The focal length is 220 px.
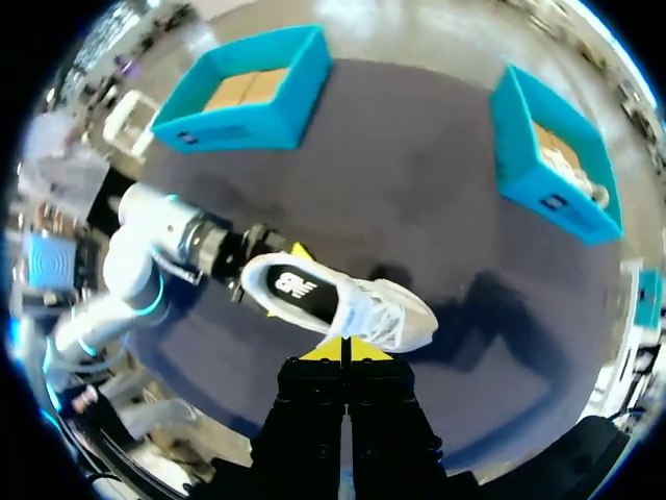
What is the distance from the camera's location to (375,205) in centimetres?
36.3

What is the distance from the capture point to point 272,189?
0.383m

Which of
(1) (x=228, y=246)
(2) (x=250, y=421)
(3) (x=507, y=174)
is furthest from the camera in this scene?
(2) (x=250, y=421)

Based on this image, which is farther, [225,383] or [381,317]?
[225,383]

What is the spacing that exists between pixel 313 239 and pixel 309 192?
86mm

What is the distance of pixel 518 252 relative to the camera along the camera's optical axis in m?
0.332

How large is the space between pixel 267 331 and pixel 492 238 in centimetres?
44.4

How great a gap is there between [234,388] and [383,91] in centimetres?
71.9

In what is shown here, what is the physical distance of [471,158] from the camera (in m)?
0.355

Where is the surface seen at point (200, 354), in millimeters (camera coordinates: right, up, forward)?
(-323, -216, 365)

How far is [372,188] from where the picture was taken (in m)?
0.366

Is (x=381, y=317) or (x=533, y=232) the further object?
(x=533, y=232)

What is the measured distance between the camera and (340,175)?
1.225 feet

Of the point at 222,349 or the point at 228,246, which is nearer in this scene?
the point at 228,246

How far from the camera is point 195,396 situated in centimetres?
35.8

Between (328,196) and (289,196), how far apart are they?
0.072 meters

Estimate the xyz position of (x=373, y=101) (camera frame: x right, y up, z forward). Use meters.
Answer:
(0.055, 0.332, 0.384)

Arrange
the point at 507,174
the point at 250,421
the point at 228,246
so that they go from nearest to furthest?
the point at 228,246, the point at 507,174, the point at 250,421

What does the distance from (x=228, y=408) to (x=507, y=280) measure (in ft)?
2.101

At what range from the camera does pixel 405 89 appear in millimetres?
382

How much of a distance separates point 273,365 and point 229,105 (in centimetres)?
62.7

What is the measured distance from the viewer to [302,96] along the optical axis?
0.329 meters

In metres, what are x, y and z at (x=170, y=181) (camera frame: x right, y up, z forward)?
(-0.474, 0.198, 0.417)
